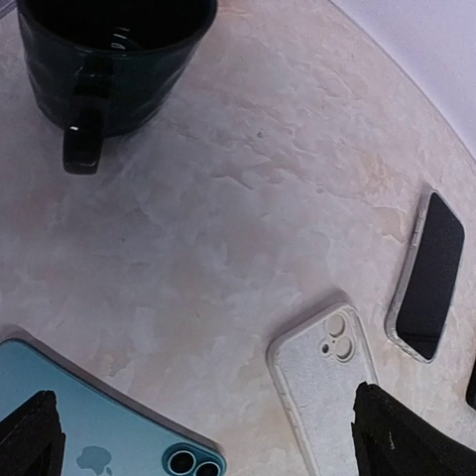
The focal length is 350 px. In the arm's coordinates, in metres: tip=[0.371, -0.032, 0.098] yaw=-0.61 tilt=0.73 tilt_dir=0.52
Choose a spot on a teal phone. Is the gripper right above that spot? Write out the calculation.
Teal phone: pixel (107, 424)
Going straight down, the gripper lands at: (144, 363)
Offset right in the image ~ -0.022 m
Offset up in the image ~ -0.033 m
Image right, in the arm's axes = (cos(yaw), sin(yaw)) = (cos(-0.61), sin(-0.61)) = (0.820, -0.573)
Image up, in the arm's axes = (-sin(yaw), cos(yaw)) = (0.573, 0.820)
Move = offset right * image right + offset up * image up = -0.022 * (0.820, -0.573) + (-0.033) * (0.573, 0.820) = (-0.037, -0.014) m
New position = tip + move = (0.371, -0.032) + (-0.037, -0.014) = (0.334, -0.046) m
Length of the move = sqrt((-0.037)**2 + (-0.014)**2) = 0.040 m
Lined up (within 0.02 m)? 0.040 >= 0.02, so no
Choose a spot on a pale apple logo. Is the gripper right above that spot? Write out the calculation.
Pale apple logo: pixel (89, 459)
Going straight down, the gripper lands at: (144, 363)
Offset right in the image ~ -0.033 m
Offset up in the image ~ -0.054 m
Image right, in the arm's axes = (cos(yaw), sin(yaw)) = (cos(-0.61), sin(-0.61)) = (0.820, -0.573)
Image up, in the arm's axes = (-sin(yaw), cos(yaw)) = (0.573, 0.820)
Move = offset right * image right + offset up * image up = -0.033 * (0.820, -0.573) + (-0.054) * (0.573, 0.820) = (-0.058, -0.025) m
New position = tip + move = (0.371, -0.032) + (-0.058, -0.025) = (0.313, -0.057) m
Length of the move = sqrt((-0.058)**2 + (-0.025)**2) = 0.063 m
Lined up (within 0.02 m)? 0.063 >= 0.02, so no
